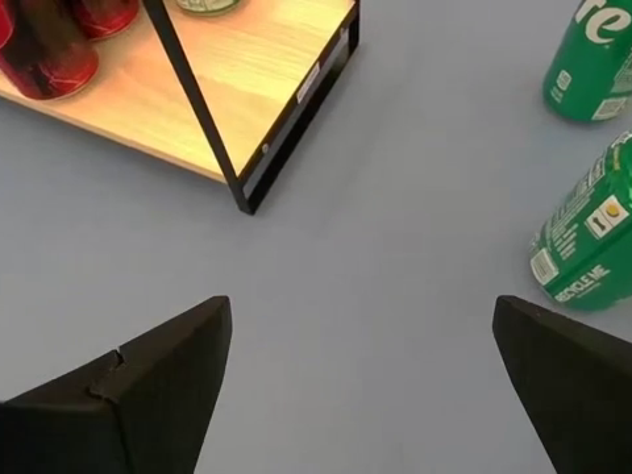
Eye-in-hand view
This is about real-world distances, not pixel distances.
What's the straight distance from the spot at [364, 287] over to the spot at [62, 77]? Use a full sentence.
Measured point to point, the spot at [364, 287] and the spot at [62, 77] are 0.263 m apart.

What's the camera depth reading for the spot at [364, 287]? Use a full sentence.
Relative to the camera, the spot at [364, 287] sits at a depth of 0.288 m.

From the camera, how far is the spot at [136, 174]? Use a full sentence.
Looking through the camera, the spot at [136, 174] is about 0.340 m away.

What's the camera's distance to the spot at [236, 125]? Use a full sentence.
The spot at [236, 125] appears at a camera distance of 0.298 m.

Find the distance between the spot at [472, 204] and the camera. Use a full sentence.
The image puts the spot at [472, 204] at a depth of 0.309 m.

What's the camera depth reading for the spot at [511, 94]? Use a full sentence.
The distance between the lens and the spot at [511, 94] is 0.351 m.

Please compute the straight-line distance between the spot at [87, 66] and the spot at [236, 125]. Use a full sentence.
The spot at [236, 125] lies at a distance from the spot at [87, 66] of about 0.128 m.

